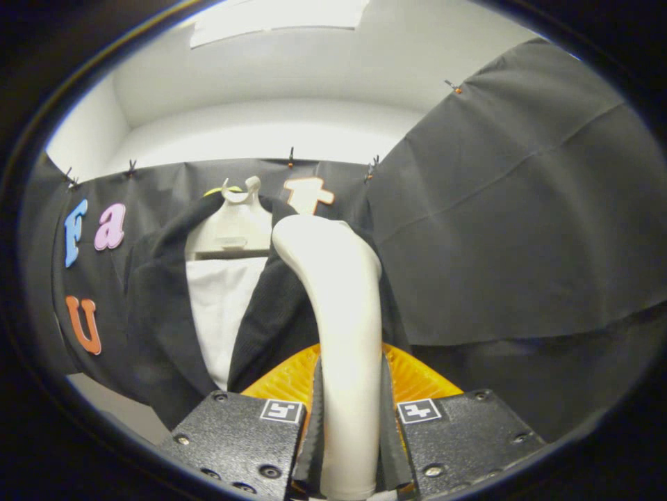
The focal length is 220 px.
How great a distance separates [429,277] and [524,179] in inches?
14.28

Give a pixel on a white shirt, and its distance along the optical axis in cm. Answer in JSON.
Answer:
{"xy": [222, 313], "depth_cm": 23.6}

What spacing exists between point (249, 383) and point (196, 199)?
781 millimetres

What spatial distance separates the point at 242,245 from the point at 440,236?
44.9 cm

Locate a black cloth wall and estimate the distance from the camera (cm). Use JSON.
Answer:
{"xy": [531, 229], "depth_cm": 28.2}

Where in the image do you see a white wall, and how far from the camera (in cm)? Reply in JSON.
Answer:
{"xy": [267, 132], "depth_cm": 88.2}

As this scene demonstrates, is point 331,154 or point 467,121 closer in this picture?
point 467,121

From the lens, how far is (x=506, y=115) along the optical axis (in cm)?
27.4

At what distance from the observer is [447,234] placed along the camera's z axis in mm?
489

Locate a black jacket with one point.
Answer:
(162, 320)

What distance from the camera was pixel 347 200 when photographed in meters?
0.93

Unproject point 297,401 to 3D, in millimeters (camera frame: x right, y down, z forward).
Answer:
(-17, 71, 71)

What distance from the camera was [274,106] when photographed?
3.047ft

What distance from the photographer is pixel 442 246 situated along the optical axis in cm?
50.3

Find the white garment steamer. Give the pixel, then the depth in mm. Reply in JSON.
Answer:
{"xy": [340, 313], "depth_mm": 111}

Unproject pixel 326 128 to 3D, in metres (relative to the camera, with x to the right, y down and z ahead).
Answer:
(-0.054, -0.705, 0.970)

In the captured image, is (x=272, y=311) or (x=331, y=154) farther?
(x=331, y=154)

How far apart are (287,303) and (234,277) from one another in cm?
8.1

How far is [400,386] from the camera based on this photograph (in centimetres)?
8.0

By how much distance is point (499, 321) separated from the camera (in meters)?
0.33

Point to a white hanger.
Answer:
[235, 223]

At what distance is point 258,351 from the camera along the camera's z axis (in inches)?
8.15

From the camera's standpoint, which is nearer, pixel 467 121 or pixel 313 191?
pixel 467 121
